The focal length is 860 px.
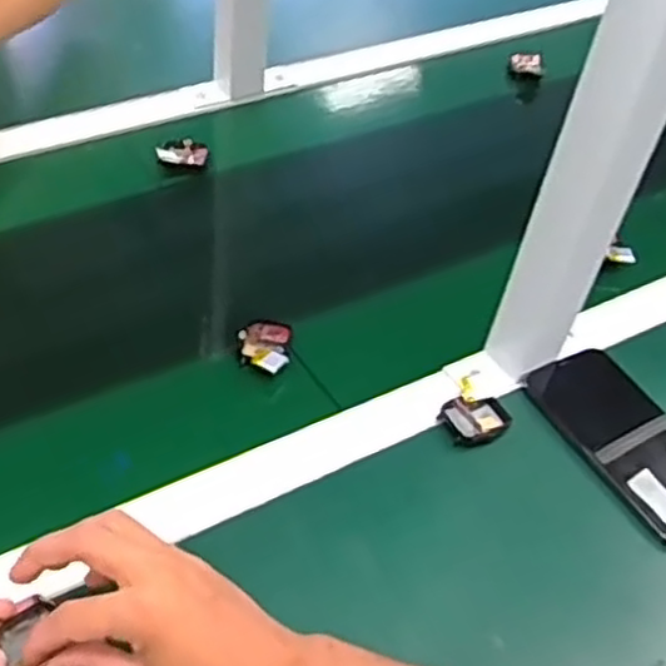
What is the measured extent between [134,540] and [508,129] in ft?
2.345

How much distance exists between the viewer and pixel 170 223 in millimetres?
1257

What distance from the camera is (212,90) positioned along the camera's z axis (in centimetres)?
86.7

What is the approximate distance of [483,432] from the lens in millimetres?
590

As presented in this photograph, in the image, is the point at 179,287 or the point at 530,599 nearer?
the point at 530,599

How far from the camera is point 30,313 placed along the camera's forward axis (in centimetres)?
126.8

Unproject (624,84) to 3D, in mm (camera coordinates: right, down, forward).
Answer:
(158, -135, 492)

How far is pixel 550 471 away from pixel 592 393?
0.077 m

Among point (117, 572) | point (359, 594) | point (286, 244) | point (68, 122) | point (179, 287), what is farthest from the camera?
point (179, 287)

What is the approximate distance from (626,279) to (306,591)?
0.405 meters

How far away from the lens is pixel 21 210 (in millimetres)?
788

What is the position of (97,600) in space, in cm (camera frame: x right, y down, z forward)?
(-11.3, 12.8, 39.6)

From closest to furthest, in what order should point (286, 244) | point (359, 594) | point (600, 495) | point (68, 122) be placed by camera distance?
point (359, 594) → point (600, 495) → point (68, 122) → point (286, 244)

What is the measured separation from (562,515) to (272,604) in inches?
7.83

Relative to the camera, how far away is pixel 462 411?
0.596 metres

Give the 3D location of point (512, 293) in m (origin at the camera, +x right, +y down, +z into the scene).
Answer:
(0.126, -0.027, 0.616)

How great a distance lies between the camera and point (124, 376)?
130.6 cm

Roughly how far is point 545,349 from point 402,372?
1.829ft

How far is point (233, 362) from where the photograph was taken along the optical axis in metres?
0.633

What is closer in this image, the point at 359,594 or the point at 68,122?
the point at 359,594

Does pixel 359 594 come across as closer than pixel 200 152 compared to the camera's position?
Yes

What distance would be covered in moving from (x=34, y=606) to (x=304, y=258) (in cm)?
78.2

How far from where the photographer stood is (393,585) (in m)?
0.523
